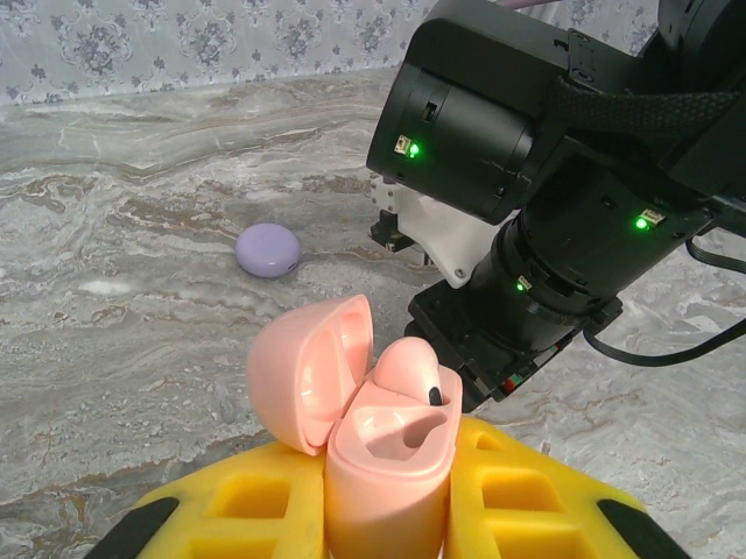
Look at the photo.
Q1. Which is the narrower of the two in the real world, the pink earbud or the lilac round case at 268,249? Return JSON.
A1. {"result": "pink earbud"}

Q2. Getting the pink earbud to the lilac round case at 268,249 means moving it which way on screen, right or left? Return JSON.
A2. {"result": "left"}

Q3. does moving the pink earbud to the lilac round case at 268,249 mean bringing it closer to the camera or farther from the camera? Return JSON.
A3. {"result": "farther"}

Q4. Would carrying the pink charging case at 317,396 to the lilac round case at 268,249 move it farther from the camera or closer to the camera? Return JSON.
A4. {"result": "farther"}

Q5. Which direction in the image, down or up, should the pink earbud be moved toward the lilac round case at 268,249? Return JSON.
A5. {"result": "up"}

